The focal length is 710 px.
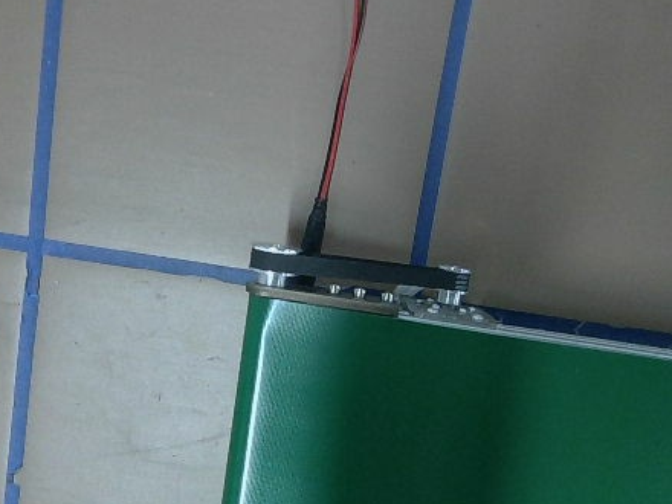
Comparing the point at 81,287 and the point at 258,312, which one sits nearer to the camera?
the point at 258,312

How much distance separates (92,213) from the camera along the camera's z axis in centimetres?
44.1

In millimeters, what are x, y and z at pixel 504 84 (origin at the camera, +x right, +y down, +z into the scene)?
(101, -100, 434)

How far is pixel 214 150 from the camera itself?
438 millimetres

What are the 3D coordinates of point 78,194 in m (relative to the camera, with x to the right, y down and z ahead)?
(-0.160, -0.035, 0.440)

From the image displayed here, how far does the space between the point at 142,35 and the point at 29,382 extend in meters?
0.23

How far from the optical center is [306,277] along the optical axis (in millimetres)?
392

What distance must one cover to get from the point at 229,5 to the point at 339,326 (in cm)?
20.5

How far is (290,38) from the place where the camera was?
43.2 cm

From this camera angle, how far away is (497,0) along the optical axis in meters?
0.43

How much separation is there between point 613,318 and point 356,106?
0.21 m

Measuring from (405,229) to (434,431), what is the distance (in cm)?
12.8

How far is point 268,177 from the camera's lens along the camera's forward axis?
43.9 centimetres

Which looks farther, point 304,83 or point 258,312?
point 304,83

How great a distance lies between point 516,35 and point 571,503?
0.27 meters

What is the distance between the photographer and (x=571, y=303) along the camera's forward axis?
0.44m

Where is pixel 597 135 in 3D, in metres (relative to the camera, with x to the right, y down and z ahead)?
(0.158, -0.070, 0.436)

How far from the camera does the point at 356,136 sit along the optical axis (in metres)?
0.44

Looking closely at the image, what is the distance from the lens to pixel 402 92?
434 mm

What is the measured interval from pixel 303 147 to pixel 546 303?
0.588 ft
